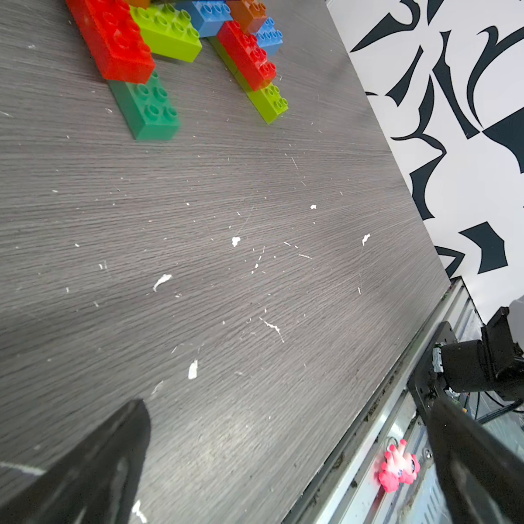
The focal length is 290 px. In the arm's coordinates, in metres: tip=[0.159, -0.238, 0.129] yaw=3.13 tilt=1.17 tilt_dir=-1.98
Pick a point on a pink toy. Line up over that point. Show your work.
Pink toy: pixel (396, 467)
Going straight down, the gripper lands at: (147, 428)
Error right in the picture: about 0.244 m
Error up in the picture: about -0.027 m
Picture right, in the arm's axes = (cos(yaw), sin(yaw)) = (cos(3.13), sin(3.13)) = (-1.000, 0.012)
Picture up, in the arm's axes = (-sin(yaw), cos(yaw)) = (-0.012, -1.000)
Move = error right * picture right + error up * picture up = 0.244 * (-1.000, 0.012) + (-0.027) * (-0.012, -1.000) = (-0.244, 0.030) m
Goal = tip + move = (0.159, -0.238) + (-0.244, 0.030) = (-0.085, -0.208) m
Length of the move = sqrt((-0.244)^2 + 0.030^2) = 0.246 m
Lined up to begin with (within 0.02 m)? 0.246 >= 0.02, so no
